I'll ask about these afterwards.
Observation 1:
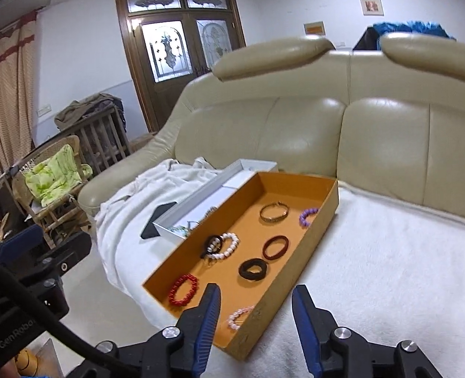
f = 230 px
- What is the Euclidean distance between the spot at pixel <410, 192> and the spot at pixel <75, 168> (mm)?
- 1913 millimetres.
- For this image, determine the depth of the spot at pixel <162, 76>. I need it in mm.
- 2836 millimetres.
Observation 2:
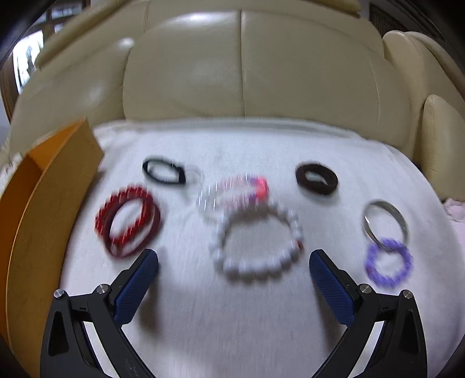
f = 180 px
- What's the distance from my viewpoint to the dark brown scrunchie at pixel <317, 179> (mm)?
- 163 millimetres.
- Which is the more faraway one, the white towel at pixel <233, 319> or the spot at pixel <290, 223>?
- The spot at pixel <290, 223>.
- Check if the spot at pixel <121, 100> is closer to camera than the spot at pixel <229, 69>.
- No.
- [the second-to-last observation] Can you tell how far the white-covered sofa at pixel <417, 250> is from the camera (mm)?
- 289 millimetres.
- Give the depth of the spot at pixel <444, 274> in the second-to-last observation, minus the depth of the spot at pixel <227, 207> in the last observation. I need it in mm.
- 90 millimetres.
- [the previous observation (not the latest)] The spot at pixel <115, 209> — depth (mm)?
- 729 millimetres.
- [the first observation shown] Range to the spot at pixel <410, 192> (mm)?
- 401 millimetres.
